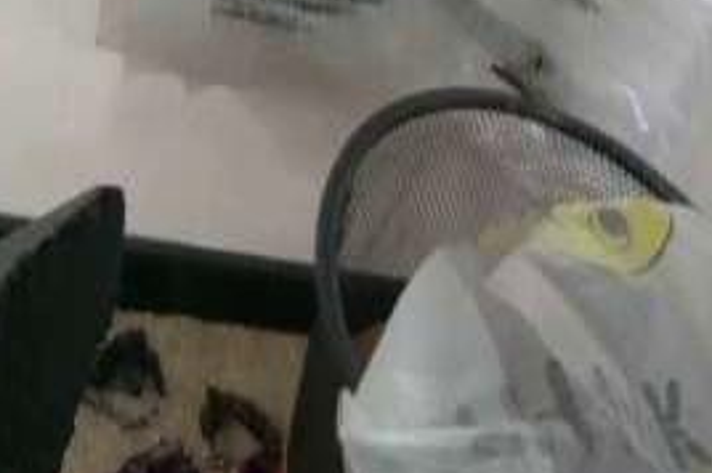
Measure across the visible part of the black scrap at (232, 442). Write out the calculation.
Real size ≈ 4.4 cm
Edge pixels: (212, 456), (269, 417)
Size in pixels = √((269 − 212)² + (456 − 417)²) = 69 px
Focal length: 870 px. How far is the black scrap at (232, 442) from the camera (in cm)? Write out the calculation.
Distance from the camera = focal length × real size / size in pixels = 870 × 4.4 / 69 = 55.5 cm
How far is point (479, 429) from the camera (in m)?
0.27
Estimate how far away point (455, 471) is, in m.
0.26
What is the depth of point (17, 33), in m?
0.50
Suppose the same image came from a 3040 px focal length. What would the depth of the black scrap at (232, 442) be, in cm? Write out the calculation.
Distance from the camera = focal length × real size / size in pixels = 3040 × 4.4 / 69 = 193.9 cm
